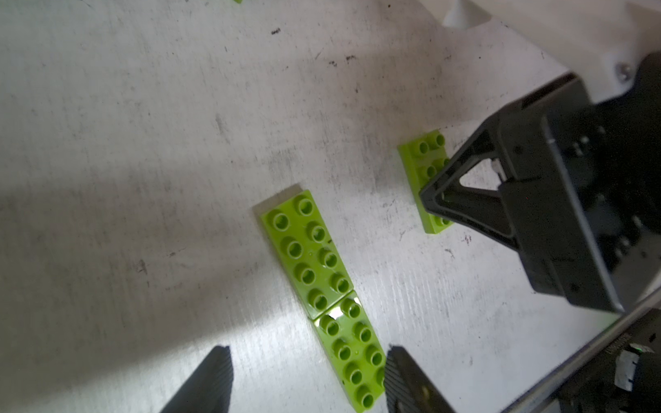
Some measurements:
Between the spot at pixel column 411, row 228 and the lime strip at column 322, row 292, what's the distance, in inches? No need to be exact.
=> 3 inches
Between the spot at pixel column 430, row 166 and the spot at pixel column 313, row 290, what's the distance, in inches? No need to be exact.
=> 4 inches
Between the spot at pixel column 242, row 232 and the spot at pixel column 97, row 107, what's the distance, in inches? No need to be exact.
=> 3 inches
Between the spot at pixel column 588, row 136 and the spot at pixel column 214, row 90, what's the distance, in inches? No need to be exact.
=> 6 inches
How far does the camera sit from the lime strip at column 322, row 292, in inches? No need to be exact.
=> 6 inches
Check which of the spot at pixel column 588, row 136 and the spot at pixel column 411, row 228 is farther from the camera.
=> the spot at pixel column 411, row 228
